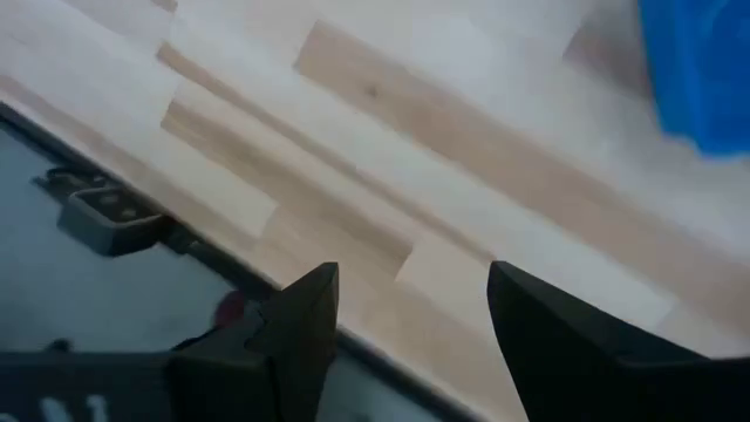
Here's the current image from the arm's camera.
| Image up/down needed from the gripper axis for the blue basket @ (696,29) | up |
| the blue basket @ (696,29) sideways correction (centimetres) | right by 17.4 |
| end effector to the blue basket @ (696,29) axial (centimetres) | 14.7 |
